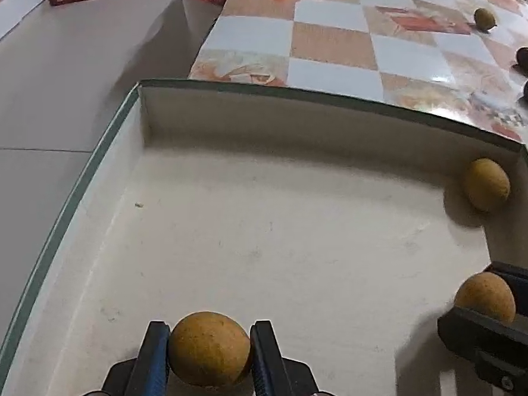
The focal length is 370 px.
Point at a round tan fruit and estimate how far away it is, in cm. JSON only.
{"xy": [209, 349], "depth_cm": 10.2}
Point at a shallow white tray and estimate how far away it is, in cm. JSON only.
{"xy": [303, 236], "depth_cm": 15.2}
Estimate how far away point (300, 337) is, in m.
0.13
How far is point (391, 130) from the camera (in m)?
0.15
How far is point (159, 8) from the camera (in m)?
1.47
